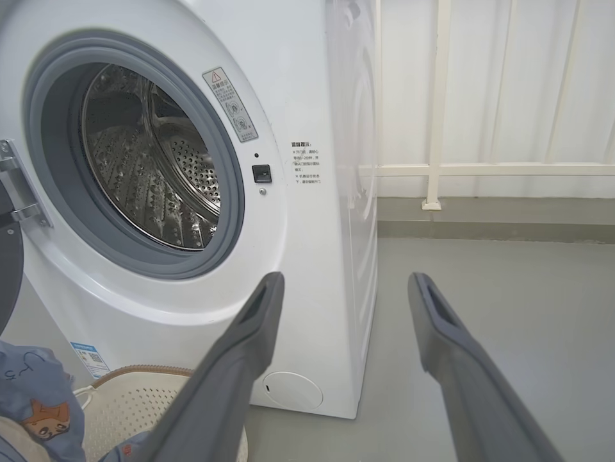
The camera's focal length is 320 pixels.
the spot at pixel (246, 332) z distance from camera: 3.0 inches
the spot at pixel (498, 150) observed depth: 39.6 inches
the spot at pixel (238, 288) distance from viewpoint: 18.8 inches
